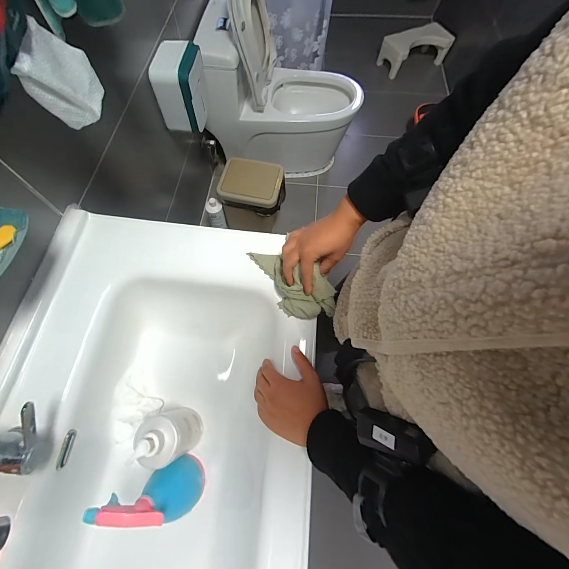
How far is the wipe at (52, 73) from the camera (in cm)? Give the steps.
Edge pixels: (19, 48), (102, 108)
Physical size ≈ 13.7 cm
Size in the image = sqrt((102 - 19)^2 + (108 - 48)^2) = 102 px
Focal length ≈ 290 px
Depth = focal length * physical size / size in the image = 290 * 13.7 / 102 = 39.0 cm
